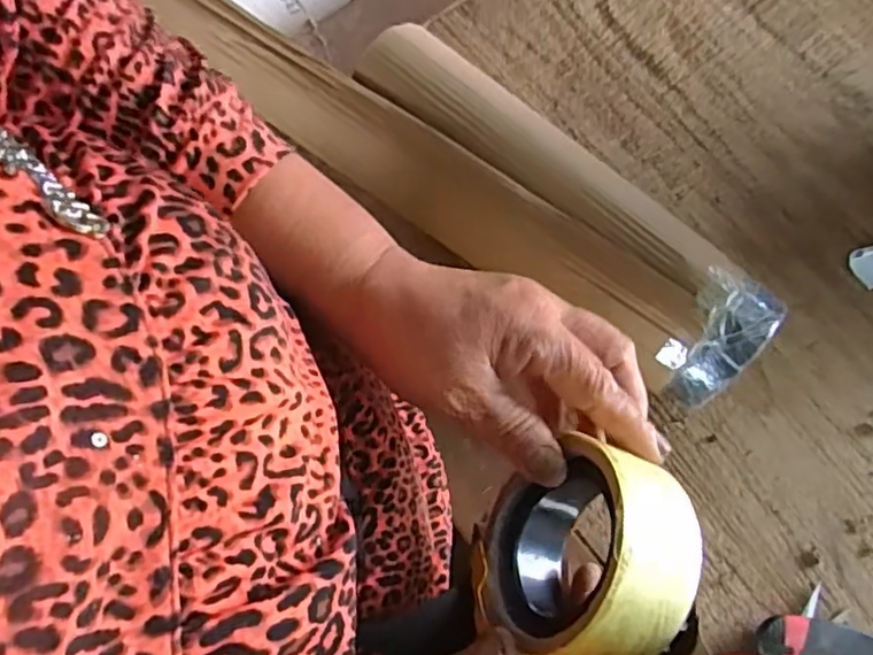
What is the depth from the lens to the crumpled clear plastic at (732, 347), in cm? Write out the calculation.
Edge pixels: (745, 275), (688, 410)
Physical size parallel to the image plane ≈ 12.9 cm
Size in pixels = √((745 - 688)² + (410 - 275)²) = 147 px
Focal length ≈ 700 px
Depth = focal length × physical size / size in pixels = 700 × 12.9 / 147 = 61.4 cm
